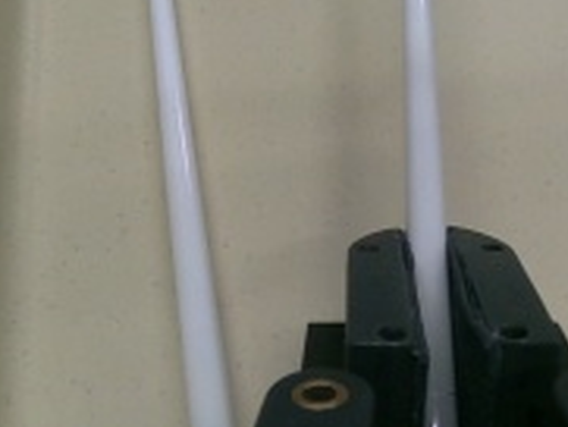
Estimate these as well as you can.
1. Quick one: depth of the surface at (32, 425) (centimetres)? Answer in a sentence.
The camera sees the surface at (32, 425) at a depth of 10.7 centimetres.
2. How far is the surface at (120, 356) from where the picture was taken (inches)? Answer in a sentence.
The surface at (120, 356) appears at a camera distance of 4.5 inches.
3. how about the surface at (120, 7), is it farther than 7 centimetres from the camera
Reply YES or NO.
YES.
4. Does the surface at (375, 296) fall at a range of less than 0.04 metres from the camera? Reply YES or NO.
NO.
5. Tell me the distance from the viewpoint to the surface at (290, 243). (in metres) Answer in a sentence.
The estimated depth of the surface at (290, 243) from the camera is 0.125 metres.
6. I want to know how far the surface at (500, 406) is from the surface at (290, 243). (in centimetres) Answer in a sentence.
The distance from the surface at (500, 406) to the surface at (290, 243) is 5.9 centimetres.
